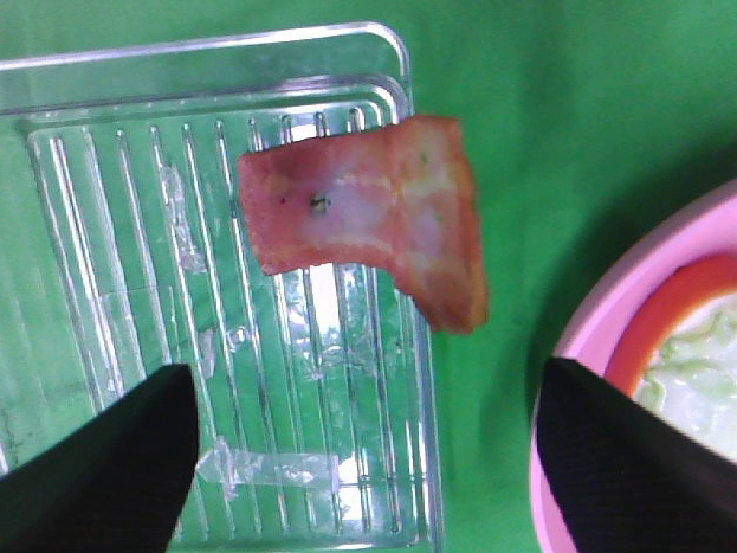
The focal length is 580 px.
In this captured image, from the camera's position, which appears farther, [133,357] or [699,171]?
[133,357]

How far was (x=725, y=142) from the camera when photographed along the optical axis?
184mm

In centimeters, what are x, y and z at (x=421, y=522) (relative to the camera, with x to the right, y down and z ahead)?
(2.1, 9.6, 23.6)

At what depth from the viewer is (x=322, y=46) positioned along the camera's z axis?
0.18 m

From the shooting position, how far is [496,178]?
0.19 meters

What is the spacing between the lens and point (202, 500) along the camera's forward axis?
23.6 centimetres

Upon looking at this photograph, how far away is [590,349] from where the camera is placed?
0.19 m

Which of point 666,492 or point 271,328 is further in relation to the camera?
point 271,328

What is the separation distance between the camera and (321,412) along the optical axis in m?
0.22

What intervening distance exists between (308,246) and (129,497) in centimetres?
11.7

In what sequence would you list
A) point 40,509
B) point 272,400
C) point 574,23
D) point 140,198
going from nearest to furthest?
point 40,509 < point 574,23 < point 140,198 < point 272,400

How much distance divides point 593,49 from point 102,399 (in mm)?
210

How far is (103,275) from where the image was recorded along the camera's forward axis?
0.681 ft

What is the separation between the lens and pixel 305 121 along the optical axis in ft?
0.61

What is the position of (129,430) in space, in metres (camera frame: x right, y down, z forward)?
(-0.036, 0.023, 0.091)

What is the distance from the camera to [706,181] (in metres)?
0.19

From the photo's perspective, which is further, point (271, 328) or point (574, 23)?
point (271, 328)

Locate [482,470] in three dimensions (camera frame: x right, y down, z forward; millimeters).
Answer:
(43, 73, 227)

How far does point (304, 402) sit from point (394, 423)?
0.03 meters

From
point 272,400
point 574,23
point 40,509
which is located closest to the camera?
point 40,509

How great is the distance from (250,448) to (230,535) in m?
0.04

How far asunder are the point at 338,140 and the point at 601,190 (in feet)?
0.28

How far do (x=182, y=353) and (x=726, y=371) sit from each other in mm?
180
